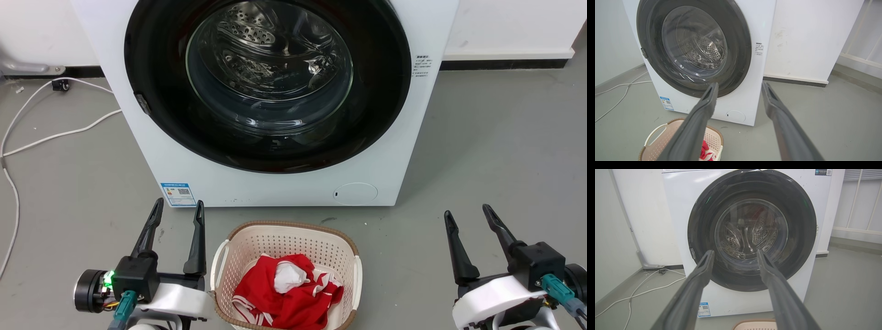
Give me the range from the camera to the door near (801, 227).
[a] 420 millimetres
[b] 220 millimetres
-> a
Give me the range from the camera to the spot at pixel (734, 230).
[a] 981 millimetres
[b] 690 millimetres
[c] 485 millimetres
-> c
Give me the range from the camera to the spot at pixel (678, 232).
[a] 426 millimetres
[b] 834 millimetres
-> a
